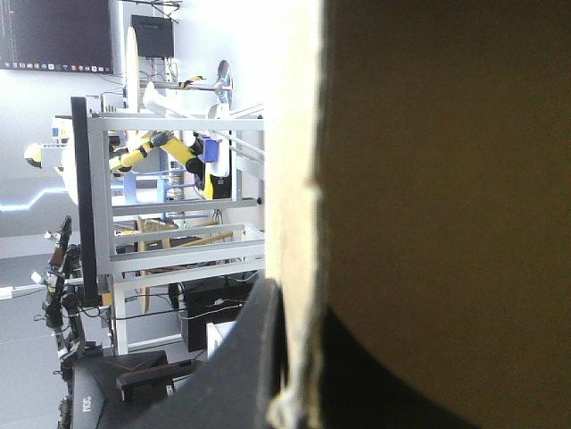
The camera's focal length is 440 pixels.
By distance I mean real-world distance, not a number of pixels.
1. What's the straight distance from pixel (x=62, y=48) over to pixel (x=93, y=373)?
3.91 m.
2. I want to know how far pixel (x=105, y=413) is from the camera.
1.37 m.
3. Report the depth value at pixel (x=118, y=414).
1.36 m.
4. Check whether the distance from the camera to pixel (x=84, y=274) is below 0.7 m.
No.
